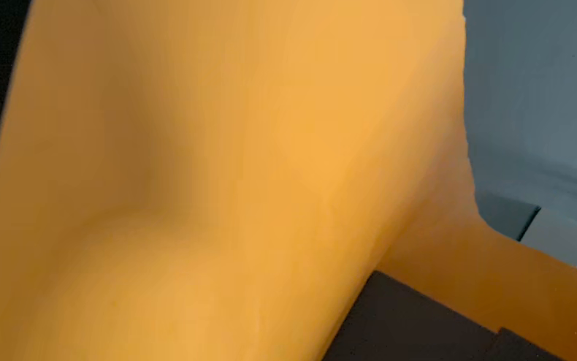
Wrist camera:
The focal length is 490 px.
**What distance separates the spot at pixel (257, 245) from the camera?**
Estimated at 0.13 metres.

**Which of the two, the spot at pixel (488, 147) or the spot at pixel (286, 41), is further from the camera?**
The spot at pixel (488, 147) is further.

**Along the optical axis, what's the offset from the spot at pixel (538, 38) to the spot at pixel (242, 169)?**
Looks like -0.19 metres.

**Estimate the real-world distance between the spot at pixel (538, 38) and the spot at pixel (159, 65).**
Around 0.27 metres.

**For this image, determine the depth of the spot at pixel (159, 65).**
I'd say 0.09 metres.

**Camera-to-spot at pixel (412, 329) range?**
0.22 metres, roughly.

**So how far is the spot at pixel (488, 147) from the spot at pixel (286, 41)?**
Looks like 0.23 metres.

